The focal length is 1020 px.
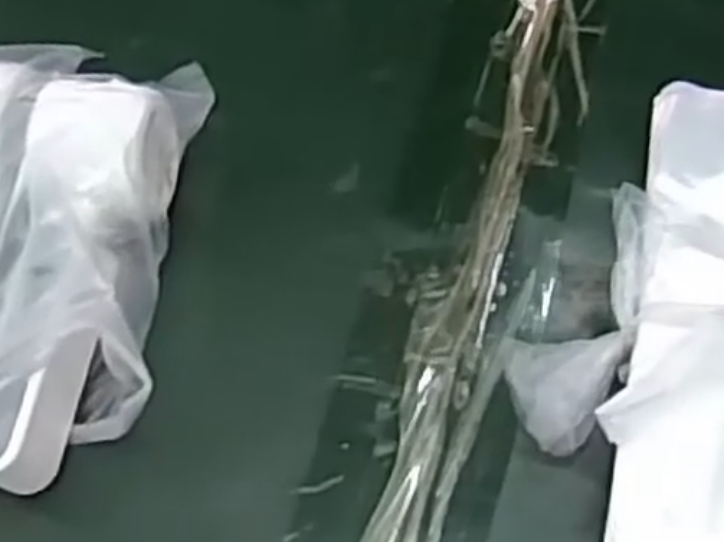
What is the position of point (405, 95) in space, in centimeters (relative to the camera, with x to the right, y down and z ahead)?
(2.4, -8.4, 48.5)

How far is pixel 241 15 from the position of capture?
514 millimetres

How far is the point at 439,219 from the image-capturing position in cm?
45.3

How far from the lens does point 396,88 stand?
48.7 cm

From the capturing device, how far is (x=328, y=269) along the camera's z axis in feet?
1.482

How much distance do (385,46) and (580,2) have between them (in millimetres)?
98

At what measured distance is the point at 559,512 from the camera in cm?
38.9

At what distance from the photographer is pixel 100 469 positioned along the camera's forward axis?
0.426 meters

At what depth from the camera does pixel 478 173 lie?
1.502ft

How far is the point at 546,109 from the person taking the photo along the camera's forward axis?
46.1 centimetres

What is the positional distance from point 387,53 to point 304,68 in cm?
4.0

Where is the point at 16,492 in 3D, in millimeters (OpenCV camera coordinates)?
(-127, 84, 419)

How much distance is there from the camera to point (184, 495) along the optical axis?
41.7 centimetres

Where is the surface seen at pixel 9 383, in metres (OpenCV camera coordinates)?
(-0.122, 0.040, 0.396)

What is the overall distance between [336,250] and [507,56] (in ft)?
0.416
